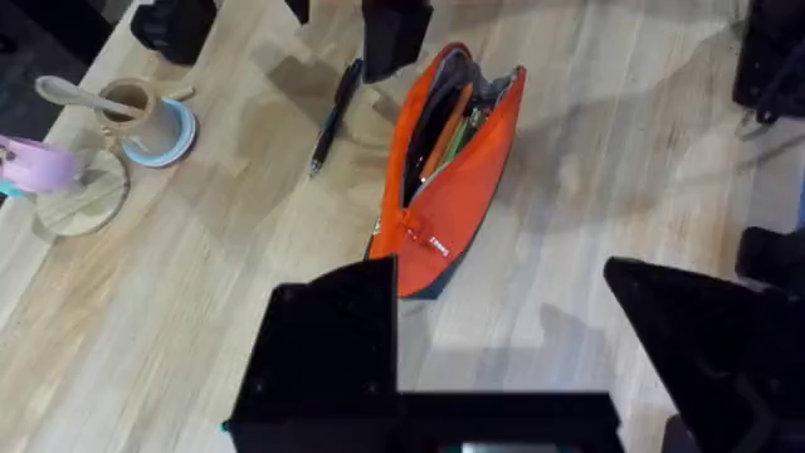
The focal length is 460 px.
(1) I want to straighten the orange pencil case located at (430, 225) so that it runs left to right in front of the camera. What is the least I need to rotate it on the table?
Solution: 75°.
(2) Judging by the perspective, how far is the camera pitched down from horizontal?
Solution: 70°.
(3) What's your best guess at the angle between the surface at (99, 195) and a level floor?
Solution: 4°.
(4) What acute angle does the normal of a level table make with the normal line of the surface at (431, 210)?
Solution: 49°.
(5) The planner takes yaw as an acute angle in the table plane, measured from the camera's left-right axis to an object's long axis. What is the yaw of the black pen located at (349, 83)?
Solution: 71°.
